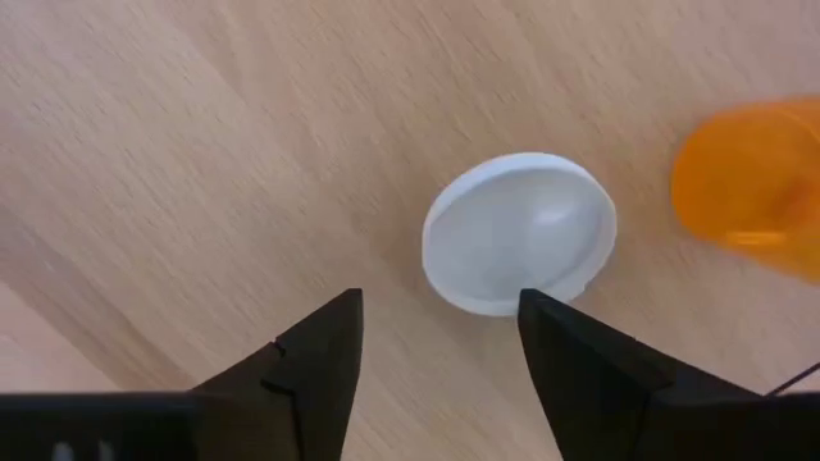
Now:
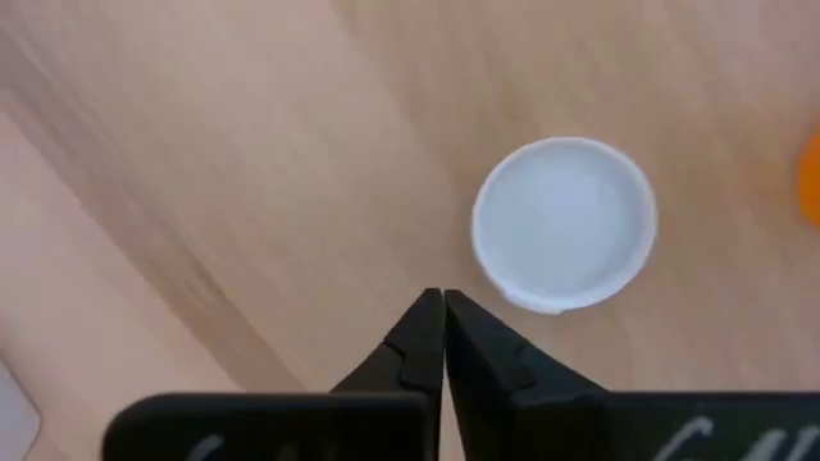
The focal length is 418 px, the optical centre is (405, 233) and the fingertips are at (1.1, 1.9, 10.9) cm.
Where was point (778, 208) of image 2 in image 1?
[660, 221]
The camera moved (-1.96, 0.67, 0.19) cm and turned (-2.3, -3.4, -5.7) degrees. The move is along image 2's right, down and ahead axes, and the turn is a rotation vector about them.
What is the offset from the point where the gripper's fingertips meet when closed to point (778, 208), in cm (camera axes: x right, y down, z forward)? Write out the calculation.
In image 1: (660, 221)
Lens distortion: small
With the camera's turn undone = (660, 221) rotated by (2.3, 3.4, 5.7) degrees = (696, 231)
Shift in x = 696 - 778 = -82 px
Pixels from centre = 696 - 405 = 291 px
Depth = (focal length · move right - pixels from centre · move ahead) / shift = (418 · (-1.96) - 291 · 0.19) / (-82) = (-819.28 - 55.29) / (-82) = -874.57 / (-82) = 10.7 cm
Right of the camera ≈ 9.7 cm
Down from the camera ≈ -0.7 cm
Offset = (right, down, depth) - fingertips = (9.7, -0.7, 10.7) - (1.1, 1.9, 10.9) = (8.6, -2.6, -0.2) cm
Is that point where the fingertips would close? no
